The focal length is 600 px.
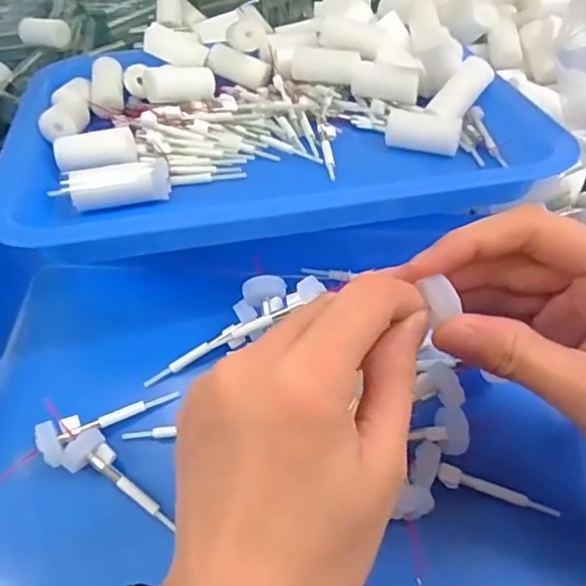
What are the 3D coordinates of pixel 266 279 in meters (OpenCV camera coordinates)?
(-0.013, -0.007, 0.296)

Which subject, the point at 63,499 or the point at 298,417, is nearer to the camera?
the point at 298,417

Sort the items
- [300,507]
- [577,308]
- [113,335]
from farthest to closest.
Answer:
[113,335], [577,308], [300,507]

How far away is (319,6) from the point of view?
19.22 inches

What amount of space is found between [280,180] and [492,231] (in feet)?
0.49

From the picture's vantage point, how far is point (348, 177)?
327 mm

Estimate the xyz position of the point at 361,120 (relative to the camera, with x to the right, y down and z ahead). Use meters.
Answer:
(0.042, -0.105, 0.367)

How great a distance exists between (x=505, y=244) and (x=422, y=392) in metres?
0.09

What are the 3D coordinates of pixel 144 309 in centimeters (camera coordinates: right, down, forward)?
(-8.2, 0.9, 33.0)

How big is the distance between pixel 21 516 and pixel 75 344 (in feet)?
0.29

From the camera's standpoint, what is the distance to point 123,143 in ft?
1.07

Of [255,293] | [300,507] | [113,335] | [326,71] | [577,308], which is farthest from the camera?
[326,71]

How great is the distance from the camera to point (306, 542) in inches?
6.33

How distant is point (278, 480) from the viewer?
6.32 inches

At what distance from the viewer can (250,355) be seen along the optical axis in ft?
0.57

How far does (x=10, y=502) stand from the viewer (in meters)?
0.29

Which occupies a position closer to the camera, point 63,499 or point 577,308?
point 577,308

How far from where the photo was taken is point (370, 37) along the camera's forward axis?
0.39m

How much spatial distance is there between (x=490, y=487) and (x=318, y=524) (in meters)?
0.12

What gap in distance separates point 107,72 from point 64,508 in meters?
0.27

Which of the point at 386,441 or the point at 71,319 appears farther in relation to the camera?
the point at 71,319

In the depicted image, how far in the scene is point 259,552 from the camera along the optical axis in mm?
161

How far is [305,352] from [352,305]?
22 mm
